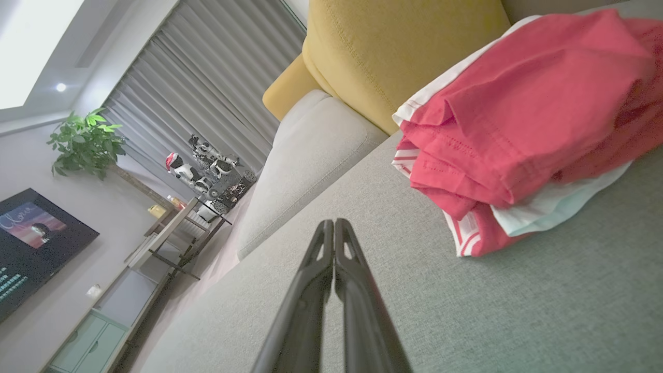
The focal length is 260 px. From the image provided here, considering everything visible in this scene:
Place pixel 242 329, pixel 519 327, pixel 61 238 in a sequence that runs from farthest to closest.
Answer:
pixel 61 238
pixel 242 329
pixel 519 327

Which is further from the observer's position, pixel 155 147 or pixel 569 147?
pixel 155 147

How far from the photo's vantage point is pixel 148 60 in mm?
3172

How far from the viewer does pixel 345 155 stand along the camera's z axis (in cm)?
65.4

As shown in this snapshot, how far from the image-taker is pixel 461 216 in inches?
6.98

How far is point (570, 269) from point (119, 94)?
4607mm

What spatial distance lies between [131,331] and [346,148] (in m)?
2.411

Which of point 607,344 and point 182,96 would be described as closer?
point 607,344

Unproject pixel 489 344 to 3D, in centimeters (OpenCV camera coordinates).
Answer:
(9.1, 7.9, 14.6)

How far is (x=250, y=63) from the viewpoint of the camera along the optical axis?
331.3 cm

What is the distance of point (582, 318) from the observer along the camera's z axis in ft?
0.411

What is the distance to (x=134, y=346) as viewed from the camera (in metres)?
2.172

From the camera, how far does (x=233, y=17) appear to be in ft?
10.076

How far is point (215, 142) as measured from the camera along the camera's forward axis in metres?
3.698

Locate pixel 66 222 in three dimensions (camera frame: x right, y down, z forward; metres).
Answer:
(-2.528, 0.142, 2.323)

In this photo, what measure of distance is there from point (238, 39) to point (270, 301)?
3799mm

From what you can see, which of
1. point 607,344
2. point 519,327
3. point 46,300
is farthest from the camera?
point 46,300

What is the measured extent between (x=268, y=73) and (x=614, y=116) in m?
3.836

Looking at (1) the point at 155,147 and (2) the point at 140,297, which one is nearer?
(2) the point at 140,297

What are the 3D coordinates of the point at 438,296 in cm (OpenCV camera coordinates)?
(7.6, 6.4, 18.3)

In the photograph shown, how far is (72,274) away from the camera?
2.133 m

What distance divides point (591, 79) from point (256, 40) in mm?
3854

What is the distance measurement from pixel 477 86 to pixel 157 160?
4487 mm
